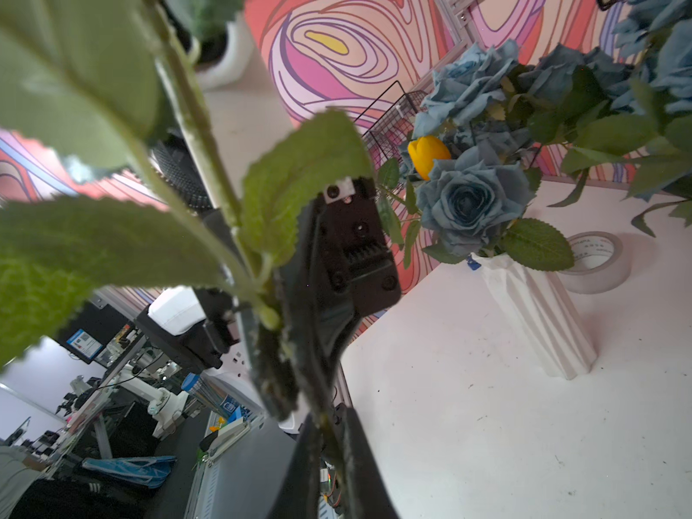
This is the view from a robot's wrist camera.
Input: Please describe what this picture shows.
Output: A black gripper holds a green leafy stem near a white table, on which a white vase of blue artificial flowers stands before a colourful swirl-patterned backdrop, with a cluttered room visible at the lower left.
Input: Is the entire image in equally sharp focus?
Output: No, the leaves closest to the camera at the left are blurred, whereas the blue flowers are clearer.
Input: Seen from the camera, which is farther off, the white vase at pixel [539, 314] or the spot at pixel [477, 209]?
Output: I'd go with the white vase at pixel [539, 314].
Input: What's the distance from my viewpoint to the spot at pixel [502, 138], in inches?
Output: About 10.9 inches.
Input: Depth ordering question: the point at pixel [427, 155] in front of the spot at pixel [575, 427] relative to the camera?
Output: yes
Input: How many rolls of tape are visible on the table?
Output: One roll
